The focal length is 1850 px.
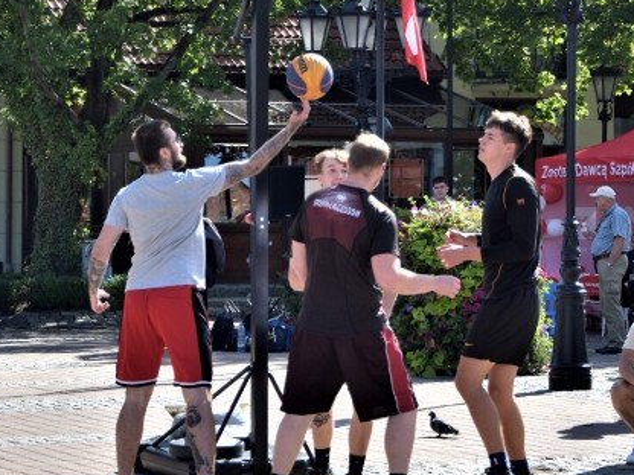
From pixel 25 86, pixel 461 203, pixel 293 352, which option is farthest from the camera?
pixel 25 86

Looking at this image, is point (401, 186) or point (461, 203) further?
point (401, 186)

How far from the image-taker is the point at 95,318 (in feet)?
87.5

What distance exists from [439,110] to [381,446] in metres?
26.0

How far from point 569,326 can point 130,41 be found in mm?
14283

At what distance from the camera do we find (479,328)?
8880mm

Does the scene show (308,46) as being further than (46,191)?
No

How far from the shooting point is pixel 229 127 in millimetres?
34518

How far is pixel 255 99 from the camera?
32.3 feet

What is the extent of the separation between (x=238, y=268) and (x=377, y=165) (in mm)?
24945

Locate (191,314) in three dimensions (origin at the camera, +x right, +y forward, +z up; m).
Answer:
(-0.59, 8.76, -0.36)

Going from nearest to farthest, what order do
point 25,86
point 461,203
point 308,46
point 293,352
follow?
1. point 293,352
2. point 461,203
3. point 308,46
4. point 25,86

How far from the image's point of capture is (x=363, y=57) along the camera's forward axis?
23.0m

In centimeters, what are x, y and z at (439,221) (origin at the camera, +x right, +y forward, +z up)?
(109, 1653, 14)

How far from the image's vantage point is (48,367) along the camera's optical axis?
18145mm

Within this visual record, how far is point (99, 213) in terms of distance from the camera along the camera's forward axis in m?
37.8

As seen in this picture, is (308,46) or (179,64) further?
(179,64)

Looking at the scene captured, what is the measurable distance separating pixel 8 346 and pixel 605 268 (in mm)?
7098

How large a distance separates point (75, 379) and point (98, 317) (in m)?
9.72

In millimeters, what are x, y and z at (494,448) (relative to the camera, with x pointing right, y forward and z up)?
(857, 9013, -1019)

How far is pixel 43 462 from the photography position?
35.0 feet

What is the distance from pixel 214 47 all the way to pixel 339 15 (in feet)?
23.5

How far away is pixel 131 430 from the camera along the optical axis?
8754mm
